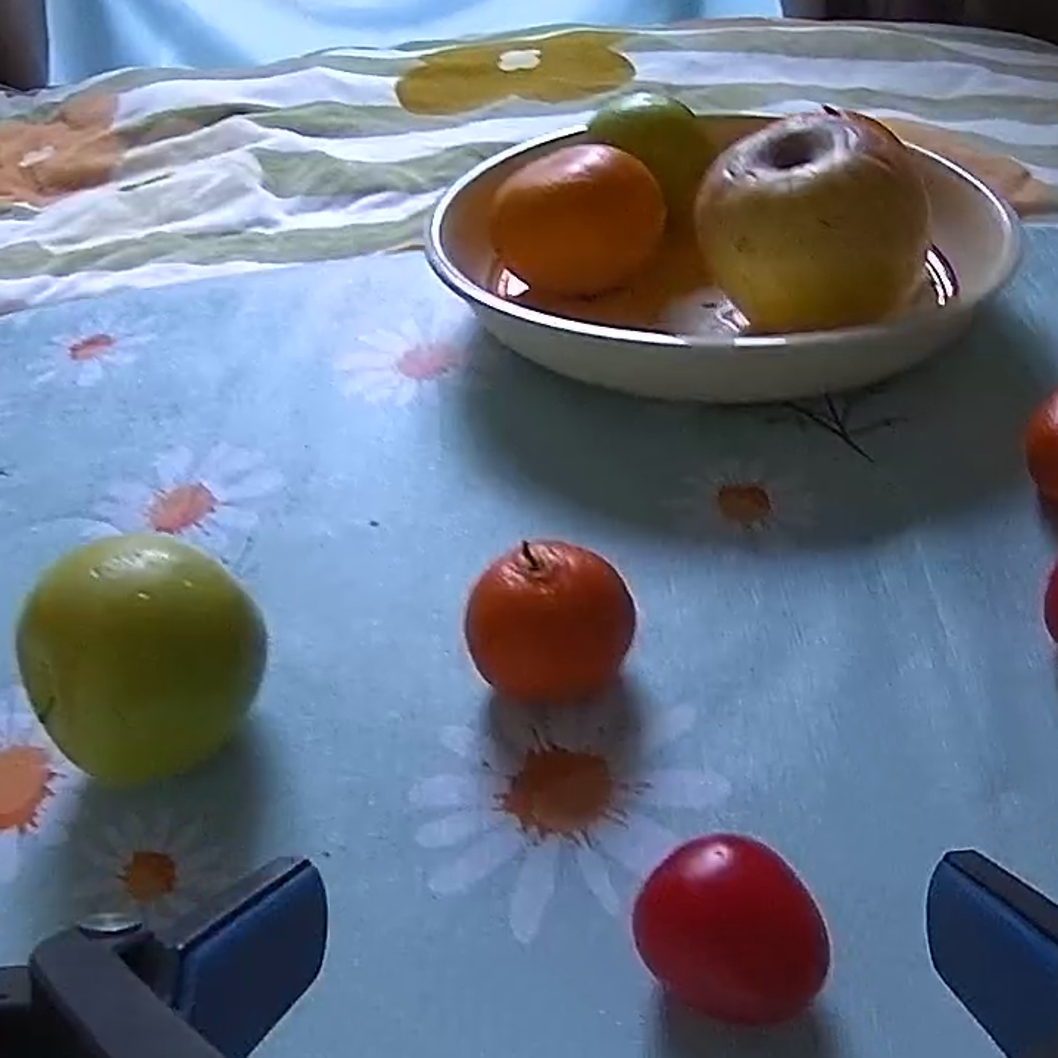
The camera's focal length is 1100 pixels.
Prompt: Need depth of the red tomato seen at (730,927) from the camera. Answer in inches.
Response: Roughly 7.0 inches.

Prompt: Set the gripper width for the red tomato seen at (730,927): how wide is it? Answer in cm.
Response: Roughly 3.5 centimetres.

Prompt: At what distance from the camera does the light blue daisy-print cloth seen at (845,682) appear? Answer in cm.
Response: Roughly 24.6 centimetres.

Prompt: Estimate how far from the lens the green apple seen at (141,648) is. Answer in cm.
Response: Roughly 20.8 centimetres.

